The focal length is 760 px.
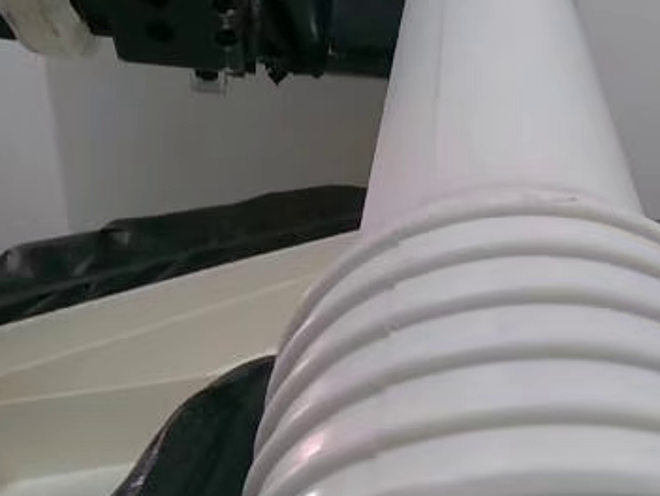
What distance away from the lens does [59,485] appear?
0.267 metres

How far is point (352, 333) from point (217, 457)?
0.061ft

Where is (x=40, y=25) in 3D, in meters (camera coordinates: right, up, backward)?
(-0.057, 0.044, -0.165)

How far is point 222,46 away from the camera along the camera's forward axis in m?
0.169

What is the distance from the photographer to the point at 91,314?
366mm

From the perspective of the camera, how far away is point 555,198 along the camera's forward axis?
6.0 centimetres

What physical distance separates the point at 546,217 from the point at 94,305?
0.336 meters

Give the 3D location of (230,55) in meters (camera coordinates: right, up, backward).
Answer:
(-0.021, 0.041, -0.171)

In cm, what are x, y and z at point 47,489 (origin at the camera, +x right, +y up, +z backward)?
(-9.4, -8.1, -26.5)

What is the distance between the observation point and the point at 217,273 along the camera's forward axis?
0.437 metres

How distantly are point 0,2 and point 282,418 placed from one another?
0.427 ft

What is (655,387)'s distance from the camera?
5.1cm

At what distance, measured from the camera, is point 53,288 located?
1.654ft

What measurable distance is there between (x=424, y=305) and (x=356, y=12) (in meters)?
0.132

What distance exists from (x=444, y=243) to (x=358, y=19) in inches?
5.00

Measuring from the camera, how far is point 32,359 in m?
0.326

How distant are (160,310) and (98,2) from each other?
242mm

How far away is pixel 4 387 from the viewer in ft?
0.988
